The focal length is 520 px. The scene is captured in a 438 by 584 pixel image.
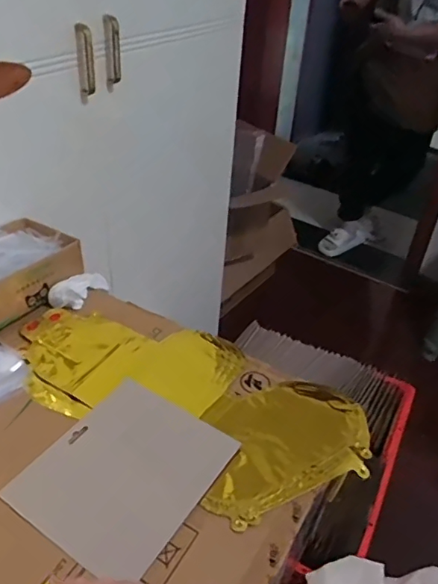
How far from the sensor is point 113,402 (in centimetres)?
60.2

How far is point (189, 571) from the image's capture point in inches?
18.30

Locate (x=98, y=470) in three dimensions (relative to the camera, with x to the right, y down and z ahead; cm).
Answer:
(-12.5, 18.6, 53.2)

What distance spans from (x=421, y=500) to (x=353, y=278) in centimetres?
95.8

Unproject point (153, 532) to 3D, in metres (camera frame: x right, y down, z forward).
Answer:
(-0.063, 0.230, 0.489)

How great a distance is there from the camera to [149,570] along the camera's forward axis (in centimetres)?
46.1

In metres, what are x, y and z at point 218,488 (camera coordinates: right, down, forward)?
(-0.001, 0.204, 0.532)

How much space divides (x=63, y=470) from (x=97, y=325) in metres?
0.236

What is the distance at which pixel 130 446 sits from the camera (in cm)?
55.5

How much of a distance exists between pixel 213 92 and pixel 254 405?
2.975 ft

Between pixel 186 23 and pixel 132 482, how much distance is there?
93.9cm

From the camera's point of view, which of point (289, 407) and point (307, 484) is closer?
point (307, 484)

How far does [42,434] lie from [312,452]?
11.93 inches

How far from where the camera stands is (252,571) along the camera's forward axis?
18.50 inches

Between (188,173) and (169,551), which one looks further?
(188,173)

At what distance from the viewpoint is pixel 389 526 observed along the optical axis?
1.692 metres

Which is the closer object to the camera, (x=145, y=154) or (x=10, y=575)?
(x=10, y=575)

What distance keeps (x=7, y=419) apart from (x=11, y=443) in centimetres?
3.6

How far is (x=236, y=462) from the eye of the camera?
22.06 inches

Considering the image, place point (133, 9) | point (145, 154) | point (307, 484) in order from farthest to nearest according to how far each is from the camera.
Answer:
1. point (145, 154)
2. point (133, 9)
3. point (307, 484)

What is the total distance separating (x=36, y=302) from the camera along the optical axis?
737mm

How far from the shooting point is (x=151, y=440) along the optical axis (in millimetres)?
565

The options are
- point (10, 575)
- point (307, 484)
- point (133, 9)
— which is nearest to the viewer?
point (10, 575)
